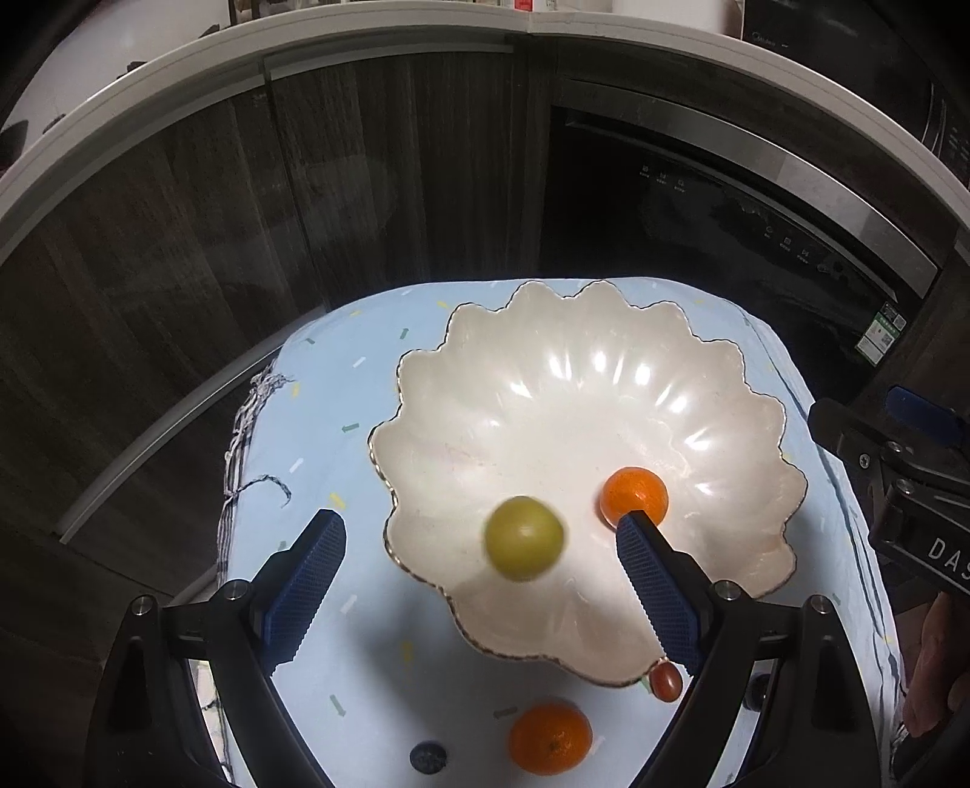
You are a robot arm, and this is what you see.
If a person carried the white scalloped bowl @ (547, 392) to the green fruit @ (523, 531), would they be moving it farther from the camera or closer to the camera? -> Closer.
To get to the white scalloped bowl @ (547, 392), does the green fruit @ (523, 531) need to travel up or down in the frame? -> Up.
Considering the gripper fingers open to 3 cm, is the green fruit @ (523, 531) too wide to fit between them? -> Yes.
